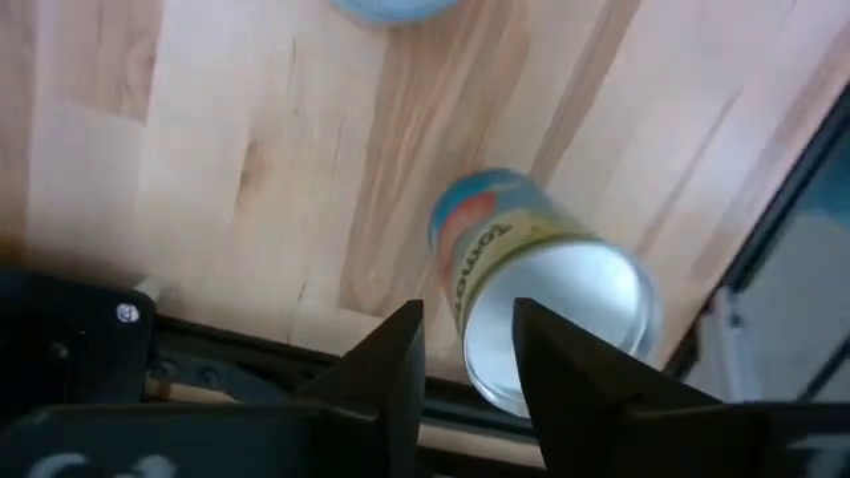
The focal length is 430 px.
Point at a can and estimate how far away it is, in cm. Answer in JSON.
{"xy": [514, 250], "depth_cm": 14.1}
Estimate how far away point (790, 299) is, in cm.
27.6
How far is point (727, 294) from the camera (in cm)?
26.3
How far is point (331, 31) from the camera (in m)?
0.188
